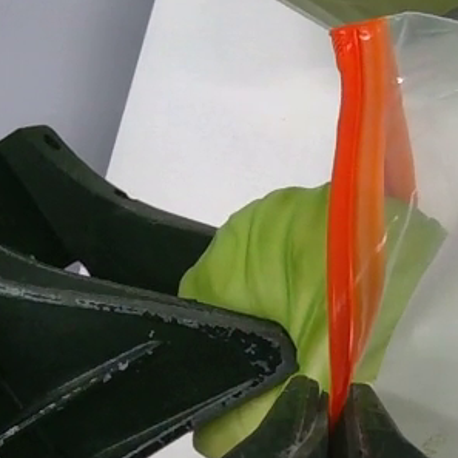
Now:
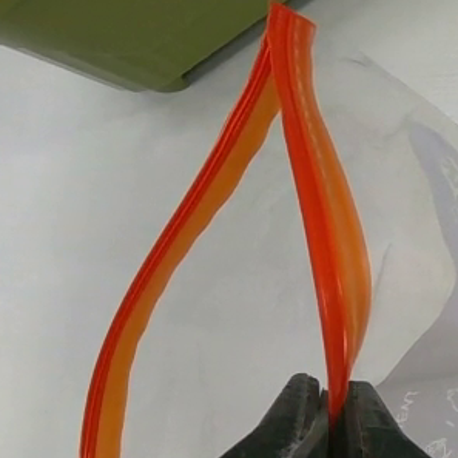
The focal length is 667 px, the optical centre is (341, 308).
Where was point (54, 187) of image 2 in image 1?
[255, 126]
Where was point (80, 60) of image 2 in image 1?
[315, 6]
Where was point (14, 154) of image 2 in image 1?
[220, 87]
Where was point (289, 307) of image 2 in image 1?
out of view
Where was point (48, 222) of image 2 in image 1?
[243, 160]
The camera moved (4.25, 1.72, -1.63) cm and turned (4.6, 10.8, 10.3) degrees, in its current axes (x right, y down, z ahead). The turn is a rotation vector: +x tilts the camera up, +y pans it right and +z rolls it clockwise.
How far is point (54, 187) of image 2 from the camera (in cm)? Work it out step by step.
Same point in image 1: (255, 126)
Lens distortion: small
Without the rotation = (255, 126) rotated by (-4.6, -10.8, -10.3) degrees = (98, 205)
Shift in x = 98 - 54 = 44 px
Pixels from centre = 98 - 341 = -243 px
Depth = (focal length * move right - pixels from centre * move ahead) / shift = (667 * 4.25 - (-243) * (-1.63)) / 44 = (2834.75 - 396.09) / 44 = 2438.66 / 44 = 55.4 cm
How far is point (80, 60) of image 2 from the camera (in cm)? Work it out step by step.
Same point in image 1: (315, 6)
Lens distortion: small
Without the rotation = (315, 6) rotated by (-4.6, -10.8, -10.3) degrees = (141, 80)
Shift in x = 141 - 80 = 61 px
Pixels from centre = 141 - 341 = -200 px
Depth = (focal length * move right - pixels from centre * move ahead) / shift = (667 * 4.25 - (-200) * (-1.63)) / 61 = (2834.75 - 326) / 61 = 2508.75 / 61 = 41.1 cm
